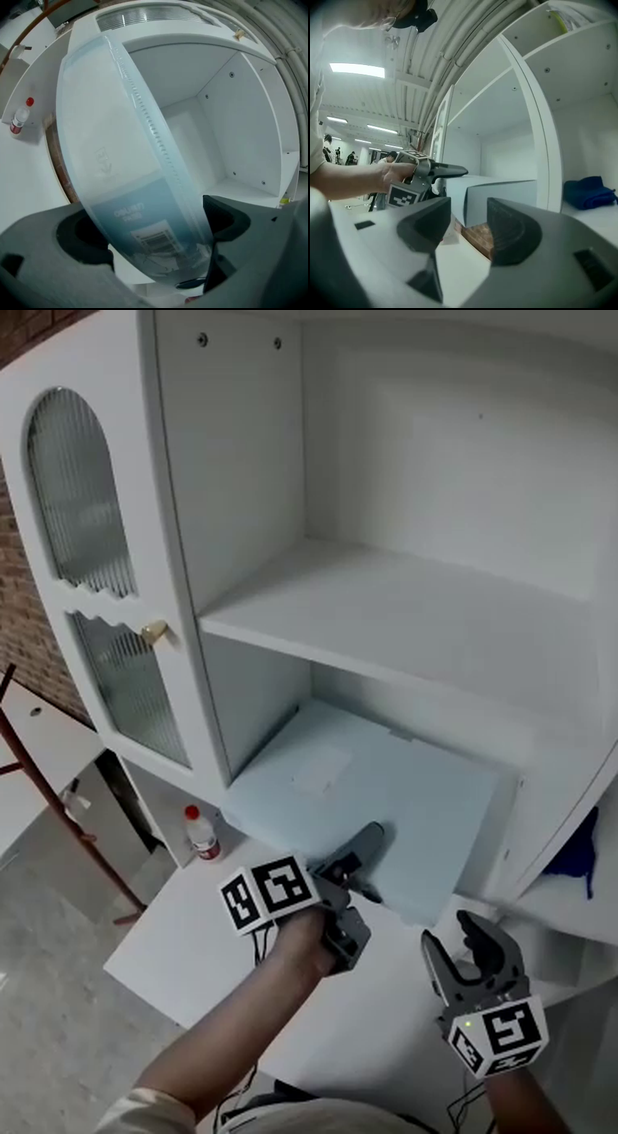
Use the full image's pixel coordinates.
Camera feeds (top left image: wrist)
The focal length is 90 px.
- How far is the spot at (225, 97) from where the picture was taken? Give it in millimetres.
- 188 millimetres or so.
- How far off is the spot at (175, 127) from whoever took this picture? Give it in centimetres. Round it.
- Its depth is about 32 centimetres.
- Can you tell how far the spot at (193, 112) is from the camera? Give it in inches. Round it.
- Close to 12 inches.
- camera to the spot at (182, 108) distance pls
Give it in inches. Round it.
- Looks like 12 inches.
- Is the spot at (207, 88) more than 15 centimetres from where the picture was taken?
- Yes
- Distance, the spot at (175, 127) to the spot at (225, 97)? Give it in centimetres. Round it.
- roughly 19 centimetres
